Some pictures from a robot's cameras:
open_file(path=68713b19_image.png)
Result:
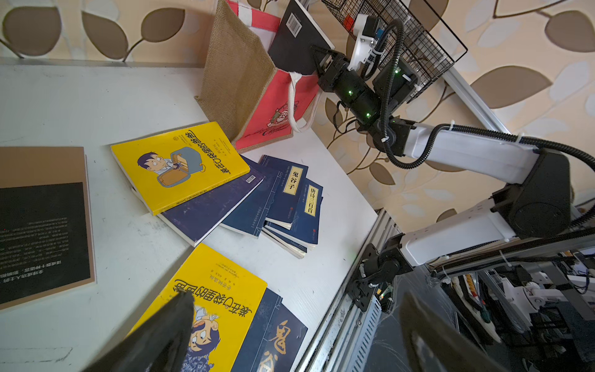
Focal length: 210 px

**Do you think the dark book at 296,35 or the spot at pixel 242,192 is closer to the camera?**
spot at pixel 242,192

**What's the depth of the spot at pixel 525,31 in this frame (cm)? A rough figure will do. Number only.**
48

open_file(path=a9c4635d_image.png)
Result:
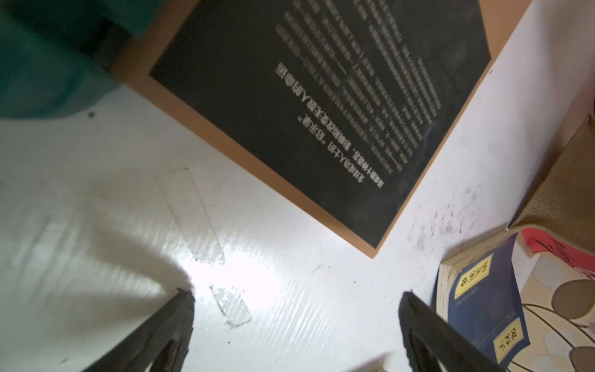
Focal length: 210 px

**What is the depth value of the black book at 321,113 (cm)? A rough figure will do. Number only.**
9

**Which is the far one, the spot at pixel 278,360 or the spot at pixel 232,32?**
spot at pixel 278,360

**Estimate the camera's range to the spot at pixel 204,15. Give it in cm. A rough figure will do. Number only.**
6

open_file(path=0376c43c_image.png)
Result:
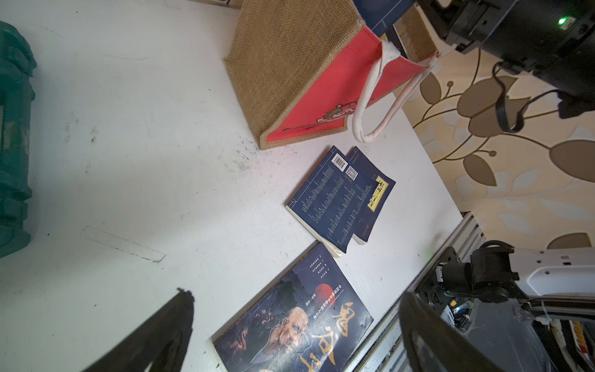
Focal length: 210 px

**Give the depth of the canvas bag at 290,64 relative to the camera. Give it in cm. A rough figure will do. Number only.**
29

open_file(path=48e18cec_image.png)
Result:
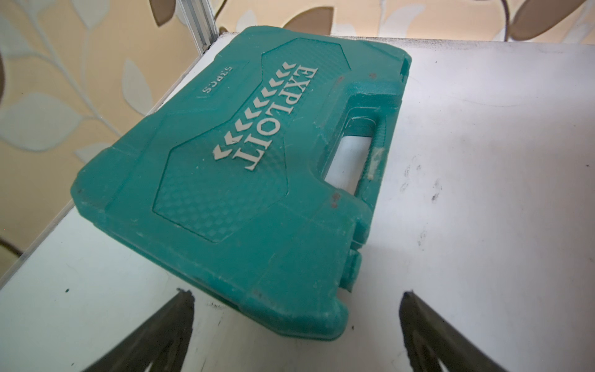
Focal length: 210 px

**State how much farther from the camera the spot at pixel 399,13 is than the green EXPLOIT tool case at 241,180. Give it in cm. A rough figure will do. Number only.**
20

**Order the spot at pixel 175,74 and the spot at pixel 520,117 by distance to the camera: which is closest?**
spot at pixel 520,117

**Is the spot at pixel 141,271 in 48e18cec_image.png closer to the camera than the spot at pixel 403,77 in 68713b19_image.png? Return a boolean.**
true

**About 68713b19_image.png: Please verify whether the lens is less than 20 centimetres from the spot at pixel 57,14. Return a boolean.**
false

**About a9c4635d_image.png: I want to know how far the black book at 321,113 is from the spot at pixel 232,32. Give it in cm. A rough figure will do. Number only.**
4

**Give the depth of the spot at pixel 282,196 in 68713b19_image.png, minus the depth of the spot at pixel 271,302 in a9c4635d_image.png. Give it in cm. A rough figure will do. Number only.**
37

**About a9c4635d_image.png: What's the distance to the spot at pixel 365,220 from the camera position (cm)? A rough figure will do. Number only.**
12

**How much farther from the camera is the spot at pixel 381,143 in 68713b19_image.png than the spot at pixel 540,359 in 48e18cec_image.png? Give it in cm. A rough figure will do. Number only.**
30

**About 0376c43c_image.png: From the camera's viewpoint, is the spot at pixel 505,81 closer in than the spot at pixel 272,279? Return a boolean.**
false

